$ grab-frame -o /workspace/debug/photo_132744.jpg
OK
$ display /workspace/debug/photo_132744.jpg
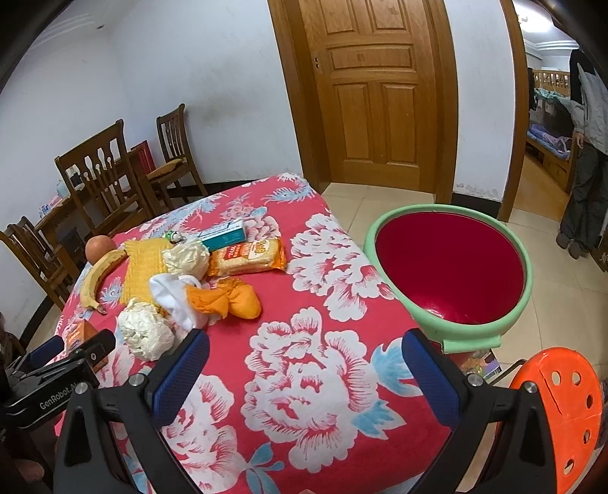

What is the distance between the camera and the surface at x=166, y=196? 1.482 m
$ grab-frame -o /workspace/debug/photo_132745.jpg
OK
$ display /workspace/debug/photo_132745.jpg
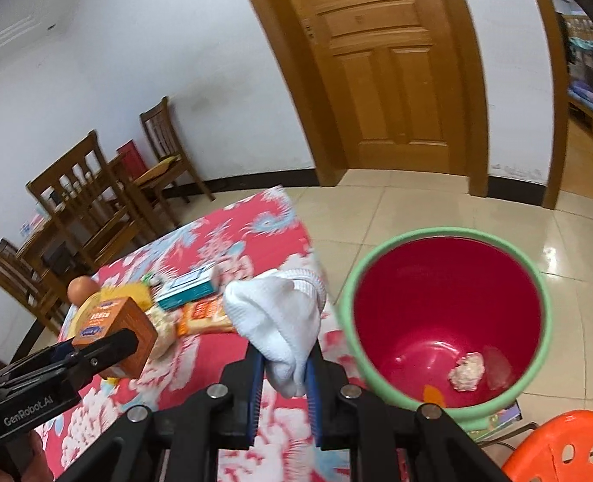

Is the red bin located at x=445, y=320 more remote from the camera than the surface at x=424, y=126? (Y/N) N
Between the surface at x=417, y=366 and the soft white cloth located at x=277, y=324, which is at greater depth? the surface at x=417, y=366
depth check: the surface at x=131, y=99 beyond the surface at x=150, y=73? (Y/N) Y
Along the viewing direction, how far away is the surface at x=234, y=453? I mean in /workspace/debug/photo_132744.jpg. 0.123 m
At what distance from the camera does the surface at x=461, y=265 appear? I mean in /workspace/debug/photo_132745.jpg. 0.327 m
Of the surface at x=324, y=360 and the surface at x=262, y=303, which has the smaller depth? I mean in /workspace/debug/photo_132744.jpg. the surface at x=324, y=360
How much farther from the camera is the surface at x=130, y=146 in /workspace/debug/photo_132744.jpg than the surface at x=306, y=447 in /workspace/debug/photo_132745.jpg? 1.740 m
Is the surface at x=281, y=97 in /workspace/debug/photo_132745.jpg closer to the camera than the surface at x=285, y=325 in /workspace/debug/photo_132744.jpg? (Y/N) N
